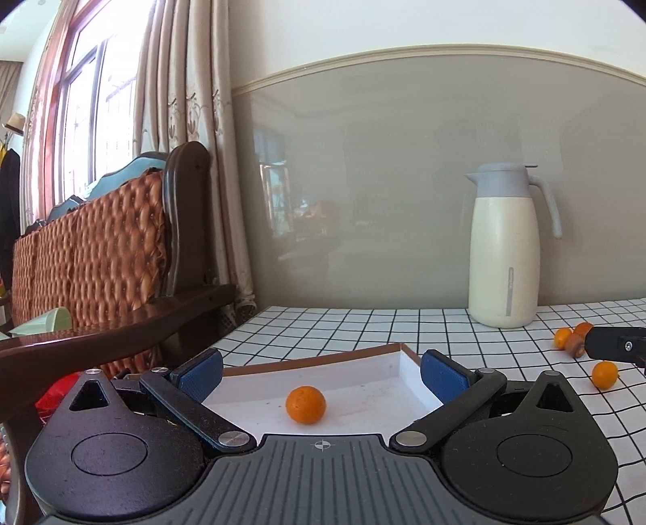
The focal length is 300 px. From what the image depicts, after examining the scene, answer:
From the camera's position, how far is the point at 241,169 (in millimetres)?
689

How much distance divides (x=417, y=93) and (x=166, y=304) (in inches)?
25.70

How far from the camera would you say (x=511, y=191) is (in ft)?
1.305

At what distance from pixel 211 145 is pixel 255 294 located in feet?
1.258

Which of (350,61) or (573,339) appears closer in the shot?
(573,339)

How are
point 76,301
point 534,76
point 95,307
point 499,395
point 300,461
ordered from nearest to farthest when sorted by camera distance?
1. point 300,461
2. point 499,395
3. point 534,76
4. point 95,307
5. point 76,301

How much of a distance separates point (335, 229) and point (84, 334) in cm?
51.9

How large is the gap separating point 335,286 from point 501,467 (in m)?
0.626

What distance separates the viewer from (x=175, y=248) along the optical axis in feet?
1.866

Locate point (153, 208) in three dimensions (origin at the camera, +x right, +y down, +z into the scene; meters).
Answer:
(-0.366, -0.151, 0.569)

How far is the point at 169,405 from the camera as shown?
7.0cm

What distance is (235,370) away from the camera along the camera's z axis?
31.3 centimetres

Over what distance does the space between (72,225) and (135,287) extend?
494mm

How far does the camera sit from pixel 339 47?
558 mm

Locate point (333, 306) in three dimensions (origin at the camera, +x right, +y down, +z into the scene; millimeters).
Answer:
(23, 62, 681)

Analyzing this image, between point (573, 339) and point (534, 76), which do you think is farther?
point (534, 76)

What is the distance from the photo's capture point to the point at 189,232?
59.9 centimetres

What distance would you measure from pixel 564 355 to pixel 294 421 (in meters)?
0.370

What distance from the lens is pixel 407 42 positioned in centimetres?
50.5

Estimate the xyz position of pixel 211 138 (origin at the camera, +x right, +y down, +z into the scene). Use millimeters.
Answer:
(-267, -337, 633)

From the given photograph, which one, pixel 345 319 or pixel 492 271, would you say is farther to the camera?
pixel 345 319

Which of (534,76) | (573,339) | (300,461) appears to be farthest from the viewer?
(534,76)

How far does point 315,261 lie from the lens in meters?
0.675
